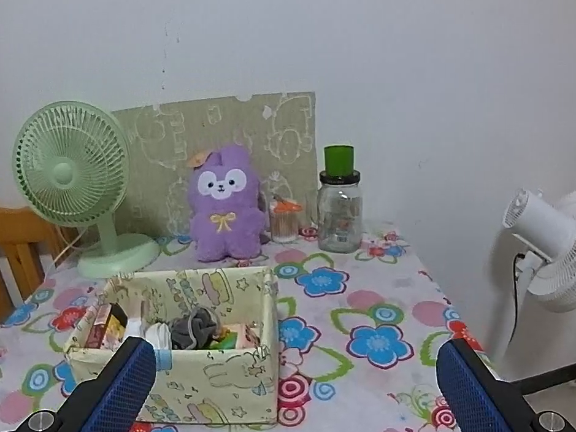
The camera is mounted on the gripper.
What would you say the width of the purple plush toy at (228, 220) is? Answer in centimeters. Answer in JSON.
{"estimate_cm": 12.8}
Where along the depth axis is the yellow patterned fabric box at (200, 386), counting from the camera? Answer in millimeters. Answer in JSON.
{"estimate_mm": 305}
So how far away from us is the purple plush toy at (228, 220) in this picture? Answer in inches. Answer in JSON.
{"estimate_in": 25.8}
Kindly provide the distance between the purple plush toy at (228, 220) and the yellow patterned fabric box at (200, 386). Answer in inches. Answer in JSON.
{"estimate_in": 15.3}
